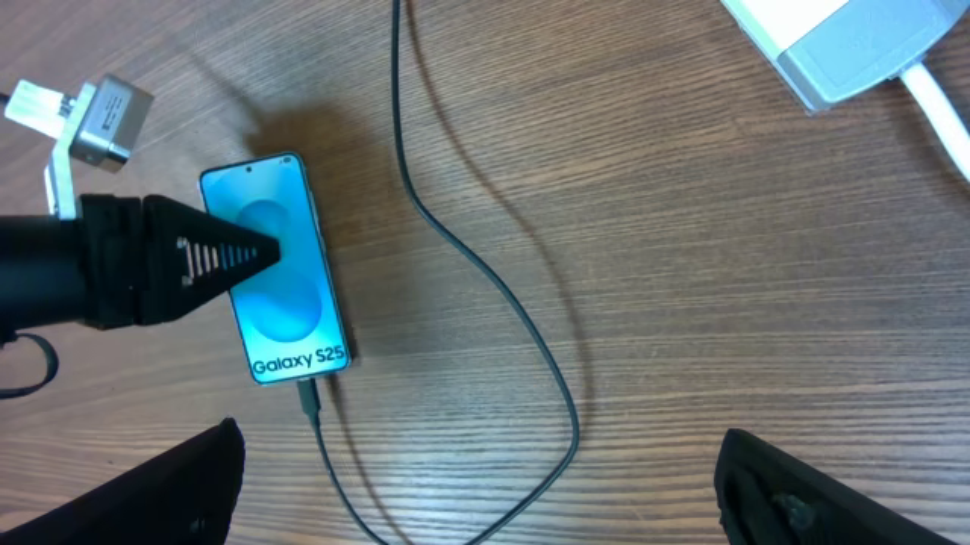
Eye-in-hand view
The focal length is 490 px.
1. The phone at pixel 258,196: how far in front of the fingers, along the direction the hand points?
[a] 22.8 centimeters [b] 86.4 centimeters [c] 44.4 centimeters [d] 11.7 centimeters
a
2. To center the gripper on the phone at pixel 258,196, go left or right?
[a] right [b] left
b
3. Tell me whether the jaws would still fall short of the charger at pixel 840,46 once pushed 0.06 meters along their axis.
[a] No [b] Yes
b
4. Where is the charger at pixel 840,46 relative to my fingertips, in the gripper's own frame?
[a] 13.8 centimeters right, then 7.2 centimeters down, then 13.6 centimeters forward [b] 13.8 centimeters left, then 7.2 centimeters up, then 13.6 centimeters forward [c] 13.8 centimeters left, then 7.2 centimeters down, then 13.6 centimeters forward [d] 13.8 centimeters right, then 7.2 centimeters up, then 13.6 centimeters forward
d
